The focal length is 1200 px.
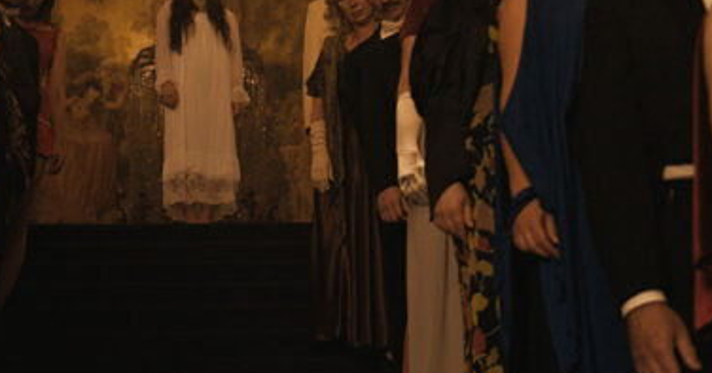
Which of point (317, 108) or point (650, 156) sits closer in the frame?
point (650, 156)

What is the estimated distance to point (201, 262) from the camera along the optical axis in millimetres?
7311

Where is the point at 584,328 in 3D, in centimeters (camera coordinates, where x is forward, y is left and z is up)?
(241, -43, -27)

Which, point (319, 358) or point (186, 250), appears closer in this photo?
point (319, 358)

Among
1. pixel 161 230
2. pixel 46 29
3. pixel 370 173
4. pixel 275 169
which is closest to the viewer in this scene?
pixel 370 173

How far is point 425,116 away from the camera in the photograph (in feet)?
11.3

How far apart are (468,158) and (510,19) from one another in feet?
2.01

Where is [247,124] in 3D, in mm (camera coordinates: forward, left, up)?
(13075, 1190, 682)

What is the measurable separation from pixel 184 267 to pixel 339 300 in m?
1.73

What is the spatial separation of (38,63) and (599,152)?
4.47 meters

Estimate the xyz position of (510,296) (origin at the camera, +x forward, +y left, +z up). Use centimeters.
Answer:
(265, -32, -23)

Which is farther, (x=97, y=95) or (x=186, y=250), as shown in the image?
(x=97, y=95)

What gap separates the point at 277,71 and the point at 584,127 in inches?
443

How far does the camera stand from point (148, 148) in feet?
42.3

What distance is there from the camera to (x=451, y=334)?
4169 mm

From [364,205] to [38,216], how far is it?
750 centimetres

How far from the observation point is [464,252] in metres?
3.20

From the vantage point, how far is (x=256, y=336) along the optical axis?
5.87 meters

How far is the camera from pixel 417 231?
4270 millimetres

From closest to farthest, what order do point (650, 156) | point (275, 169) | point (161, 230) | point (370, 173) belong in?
point (650, 156) → point (370, 173) → point (161, 230) → point (275, 169)

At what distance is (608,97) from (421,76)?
1125mm

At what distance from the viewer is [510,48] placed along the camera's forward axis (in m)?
2.68

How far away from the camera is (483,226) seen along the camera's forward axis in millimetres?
3043
